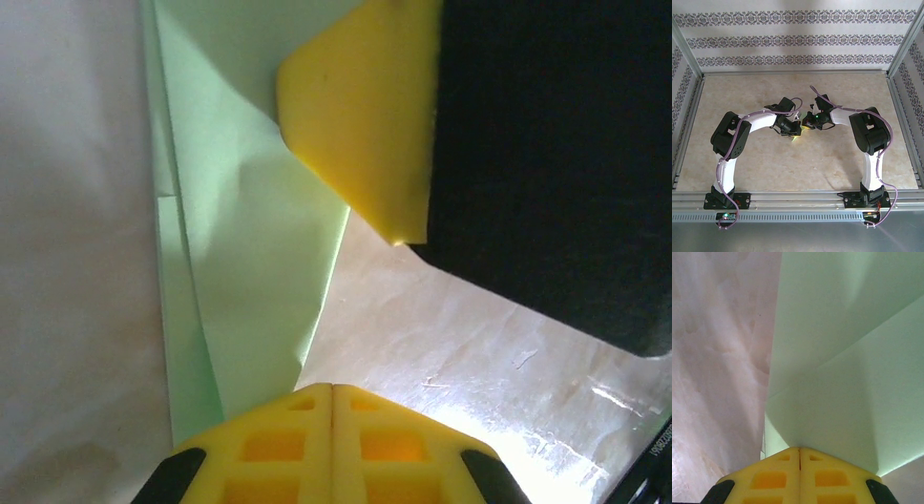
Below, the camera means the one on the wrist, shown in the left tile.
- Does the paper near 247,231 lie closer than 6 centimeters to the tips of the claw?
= yes
